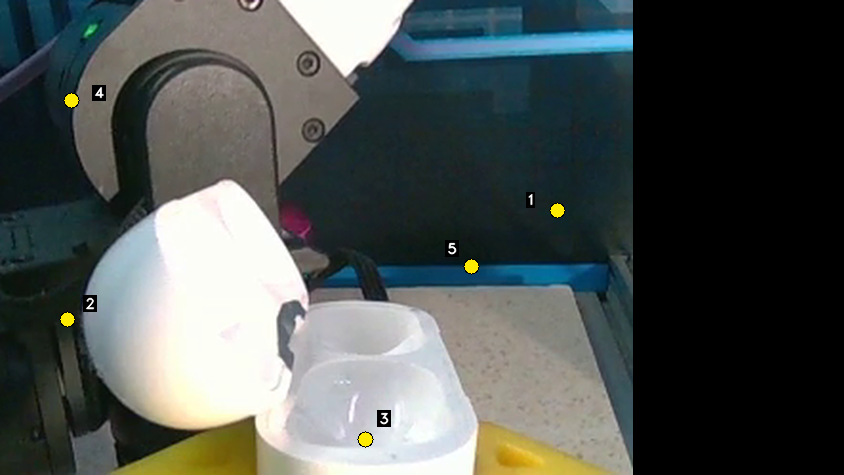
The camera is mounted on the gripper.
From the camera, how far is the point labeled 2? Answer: 19.5 centimetres
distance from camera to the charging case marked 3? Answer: 6.5 centimetres
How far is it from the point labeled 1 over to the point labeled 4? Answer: 60.5 centimetres
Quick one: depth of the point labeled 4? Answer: 16.8 centimetres
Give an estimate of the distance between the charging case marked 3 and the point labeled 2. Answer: 14.6 centimetres
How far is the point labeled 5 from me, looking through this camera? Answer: 73.7 centimetres
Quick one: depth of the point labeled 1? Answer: 70.1 centimetres
